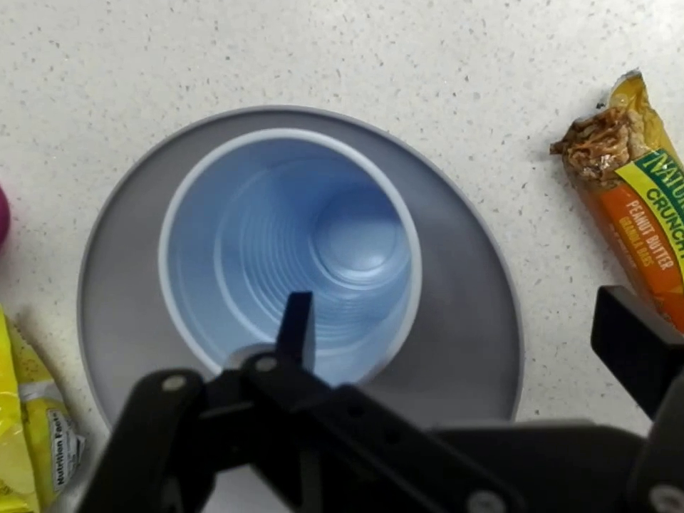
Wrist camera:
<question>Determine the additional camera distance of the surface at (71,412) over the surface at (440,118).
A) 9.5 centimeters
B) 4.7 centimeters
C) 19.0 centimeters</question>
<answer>A</answer>
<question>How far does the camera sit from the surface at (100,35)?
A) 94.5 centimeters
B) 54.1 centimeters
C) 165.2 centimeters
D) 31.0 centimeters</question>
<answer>D</answer>
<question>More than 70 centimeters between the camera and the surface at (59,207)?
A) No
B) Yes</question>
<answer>A</answer>
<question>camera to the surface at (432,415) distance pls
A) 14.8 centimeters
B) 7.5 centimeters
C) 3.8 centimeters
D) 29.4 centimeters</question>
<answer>D</answer>
